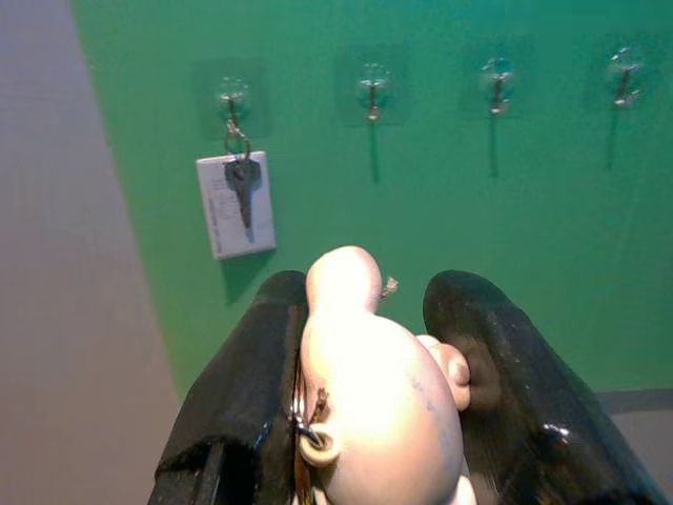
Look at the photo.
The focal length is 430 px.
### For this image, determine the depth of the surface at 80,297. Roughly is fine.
Approximately 394 millimetres.

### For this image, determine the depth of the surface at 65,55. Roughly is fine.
Approximately 297 millimetres.

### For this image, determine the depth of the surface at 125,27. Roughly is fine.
Approximately 285 millimetres.

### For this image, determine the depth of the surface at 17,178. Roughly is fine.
Approximately 340 millimetres.

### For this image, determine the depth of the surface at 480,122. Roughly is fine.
Approximately 326 millimetres.

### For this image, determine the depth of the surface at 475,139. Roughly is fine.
Approximately 331 millimetres.

